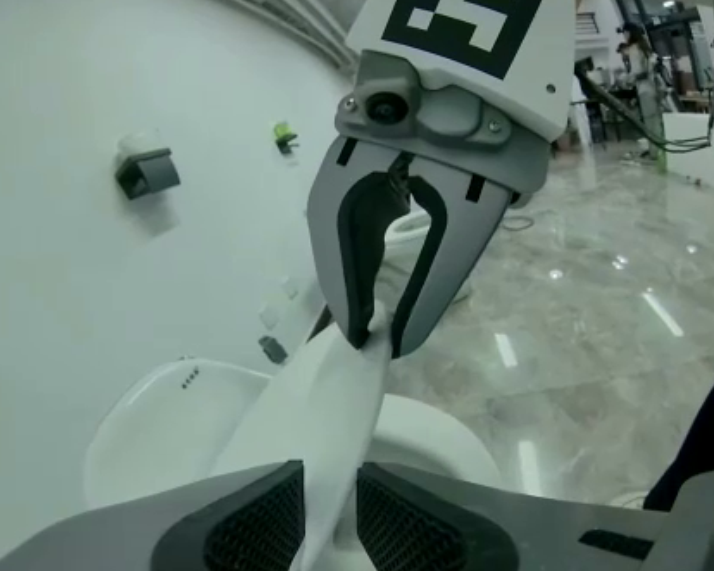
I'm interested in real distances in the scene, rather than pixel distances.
[request] Tell me how far it is between point (295, 125) and point (173, 306).
[reply] Around 179.3 centimeters.
[request] Tell me how far it is between point (295, 223) and point (552, 311).
[reply] Around 137.7 centimeters.
[request] Tell me how far it is between point (294, 211) and point (445, 145).
[reply] Around 155.2 centimeters.
[request] How far does the camera sit from point (445, 145)?
[reply] 11.5 centimeters from the camera.
[request] Which is further into the scene, point (294, 211) or point (173, 306)?
[reply] That would be point (294, 211).
[request] Depth reading at point (454, 202)?
[reply] Around 12.2 centimeters.
[request] distance from camera to point (295, 223)?
[reply] It's 154.2 centimeters away.
[request] Point (295, 125): less than 300 centimeters from camera?
[reply] Yes.
